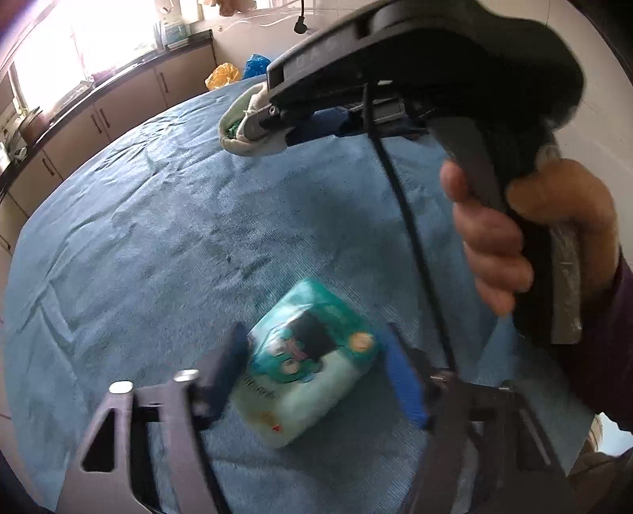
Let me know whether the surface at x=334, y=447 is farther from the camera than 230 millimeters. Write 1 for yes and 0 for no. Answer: 0
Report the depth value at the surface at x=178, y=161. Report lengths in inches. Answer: about 8.3 inches
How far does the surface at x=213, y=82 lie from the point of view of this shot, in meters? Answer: about 0.598 meters
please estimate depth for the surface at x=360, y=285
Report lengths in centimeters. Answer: about 13.8 centimeters
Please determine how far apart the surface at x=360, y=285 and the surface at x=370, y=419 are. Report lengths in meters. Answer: about 0.075 meters
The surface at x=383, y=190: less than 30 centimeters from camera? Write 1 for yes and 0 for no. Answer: 1
